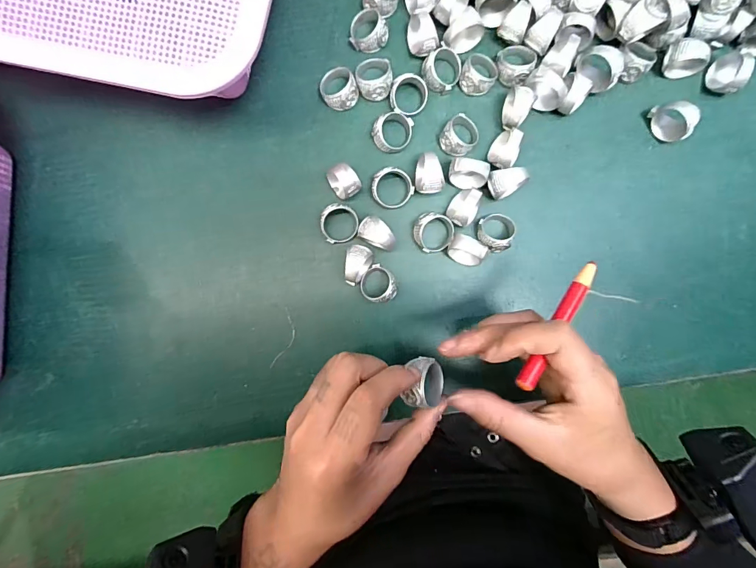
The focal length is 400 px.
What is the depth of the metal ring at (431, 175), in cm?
26.9
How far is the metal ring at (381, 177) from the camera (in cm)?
27.3
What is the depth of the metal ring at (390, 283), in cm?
27.3
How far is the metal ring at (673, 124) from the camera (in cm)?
26.6
